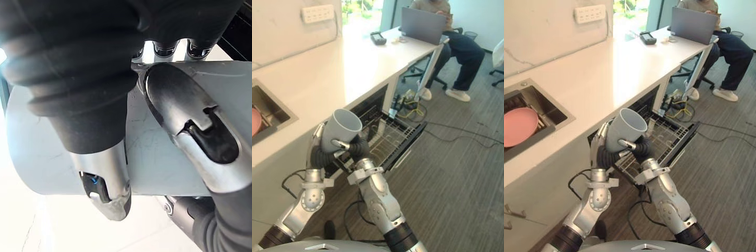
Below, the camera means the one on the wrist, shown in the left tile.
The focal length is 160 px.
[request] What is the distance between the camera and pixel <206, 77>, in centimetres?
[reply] 8.9
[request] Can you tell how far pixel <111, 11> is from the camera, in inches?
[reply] 1.8
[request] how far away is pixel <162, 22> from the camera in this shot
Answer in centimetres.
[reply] 6.5
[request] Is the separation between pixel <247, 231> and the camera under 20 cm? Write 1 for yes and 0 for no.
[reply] 1
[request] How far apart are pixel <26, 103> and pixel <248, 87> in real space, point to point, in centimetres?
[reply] 12.0
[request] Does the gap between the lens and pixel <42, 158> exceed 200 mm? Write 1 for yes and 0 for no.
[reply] 0
